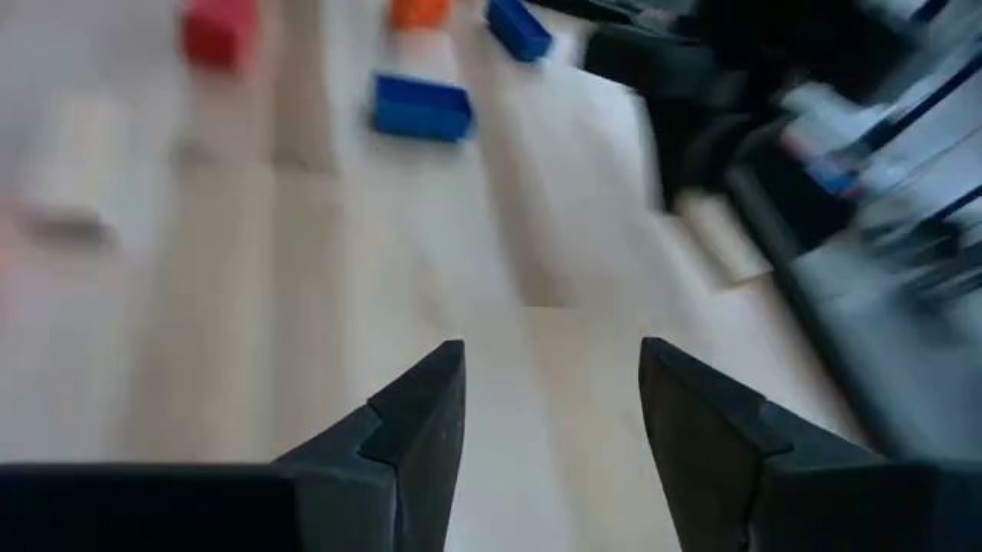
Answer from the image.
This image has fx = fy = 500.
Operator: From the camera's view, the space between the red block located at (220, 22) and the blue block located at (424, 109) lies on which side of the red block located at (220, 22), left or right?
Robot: Right
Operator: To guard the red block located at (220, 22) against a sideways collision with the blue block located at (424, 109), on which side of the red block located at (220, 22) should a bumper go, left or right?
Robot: Right
